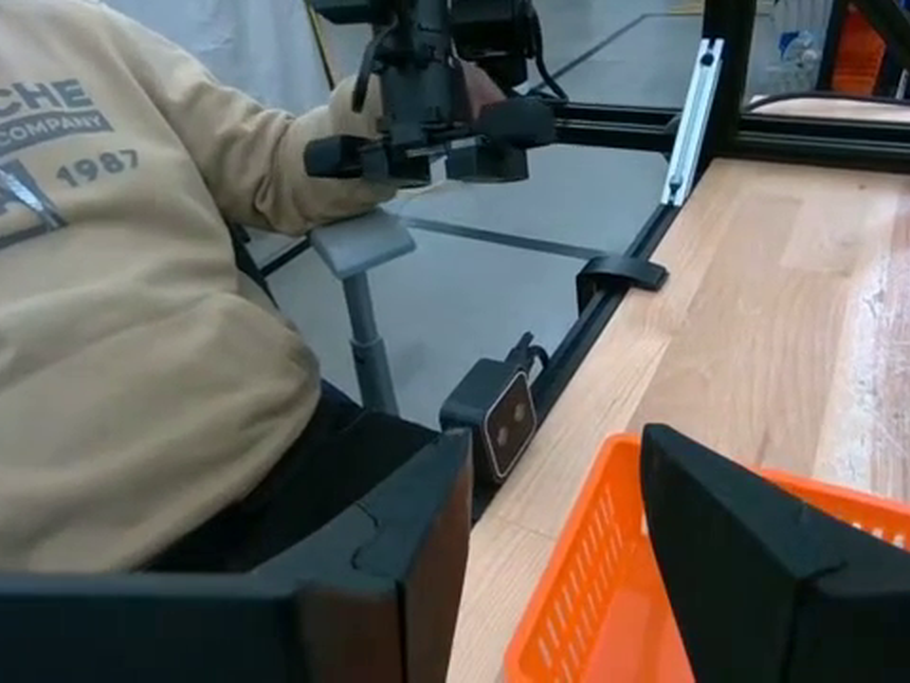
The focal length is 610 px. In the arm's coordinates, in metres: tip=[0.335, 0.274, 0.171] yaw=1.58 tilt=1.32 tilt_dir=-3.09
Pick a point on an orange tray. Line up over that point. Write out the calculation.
Orange tray: at (596, 634)
Where the gripper would land: below the picture
Error right in the picture ≈ 0.006 m
Error up in the picture ≈ 0.056 m
Picture right, in the arm's axes = (cos(yaw), sin(yaw)) = (cos(1.58), sin(1.58)) = (-0.009, 1.000)
Picture up, in the arm's axes = (-sin(yaw), cos(yaw)) = (-1.000, -0.009)
Move = error right × picture right + error up × picture up = 0.006 × (-0.009, 1.000) + 0.056 × (-1.000, -0.009) = (-0.056, 0.005) m
Goal = tip + move = (0.335, 0.274) + (-0.056, 0.005) = (0.279, 0.279) m
Distance to move = √((-0.056)² + 0.005²) = 0.056 m
Lined up already (within 0.02 m)? 0.056 ≥ 0.02, so no
